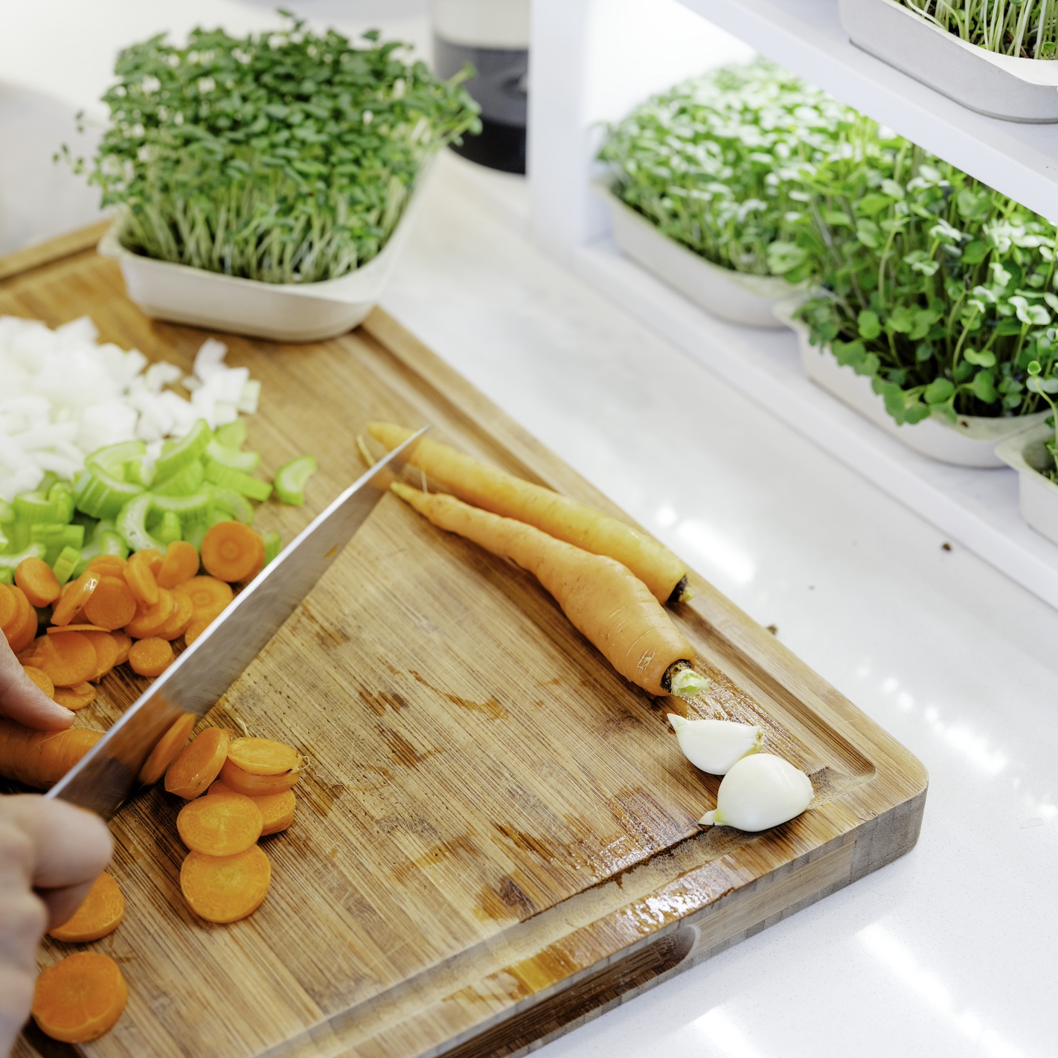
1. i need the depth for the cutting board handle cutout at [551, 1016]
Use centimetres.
Approximately 70.9 cm.
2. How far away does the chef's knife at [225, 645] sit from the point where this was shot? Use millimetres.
Its depth is about 747 mm.
